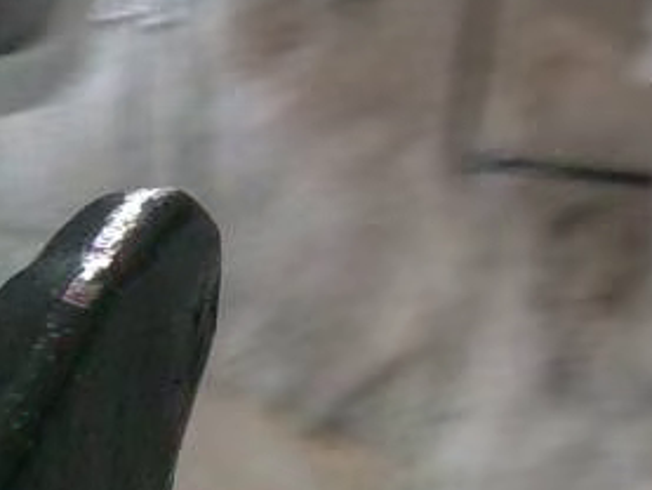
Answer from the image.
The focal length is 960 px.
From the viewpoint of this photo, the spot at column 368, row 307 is 101.0 cm away.
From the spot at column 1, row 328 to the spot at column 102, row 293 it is 0.8 cm.
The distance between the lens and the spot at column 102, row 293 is 7.9 cm.
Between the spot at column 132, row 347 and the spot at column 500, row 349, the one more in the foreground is the spot at column 132, row 347.
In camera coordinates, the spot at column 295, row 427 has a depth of 91.7 cm.
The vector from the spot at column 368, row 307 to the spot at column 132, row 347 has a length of 93.1 cm.
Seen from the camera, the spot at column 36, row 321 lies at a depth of 7.5 cm.
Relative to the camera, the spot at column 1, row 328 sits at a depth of 7.5 cm.
